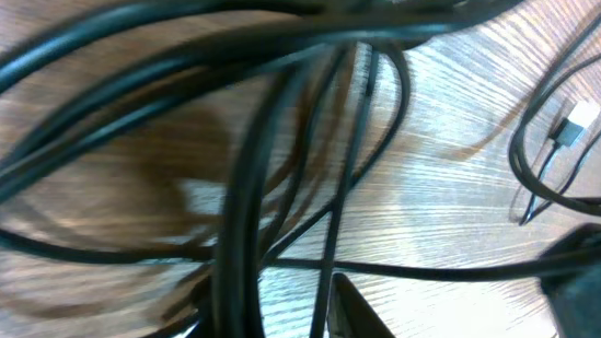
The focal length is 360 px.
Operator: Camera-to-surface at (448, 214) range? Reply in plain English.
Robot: The distance between the camera and the surface at (448, 214) comes out to 196 mm.
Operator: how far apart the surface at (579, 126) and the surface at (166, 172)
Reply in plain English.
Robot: The direct distance between the surface at (579, 126) and the surface at (166, 172) works out to 271 mm.
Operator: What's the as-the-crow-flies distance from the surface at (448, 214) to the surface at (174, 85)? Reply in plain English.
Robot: distance from the surface at (448, 214) to the surface at (174, 85) is roughly 165 mm
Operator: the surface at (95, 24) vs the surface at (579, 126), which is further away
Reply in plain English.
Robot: In this photo, of the surface at (95, 24) and the surface at (579, 126), the more distant one is the surface at (579, 126).
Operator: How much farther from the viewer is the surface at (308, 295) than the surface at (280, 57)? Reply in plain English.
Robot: From the camera, the surface at (308, 295) is more distant than the surface at (280, 57) by 57 mm.
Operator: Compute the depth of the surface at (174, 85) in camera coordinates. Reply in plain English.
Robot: From where the picture was taken, the surface at (174, 85) is about 80 mm away.
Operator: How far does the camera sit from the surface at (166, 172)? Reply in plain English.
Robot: The surface at (166, 172) lies at roughly 90 mm from the camera.
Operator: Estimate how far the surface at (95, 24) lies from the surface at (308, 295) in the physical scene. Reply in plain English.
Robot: From the surface at (308, 295) to the surface at (95, 24) it is 122 mm.
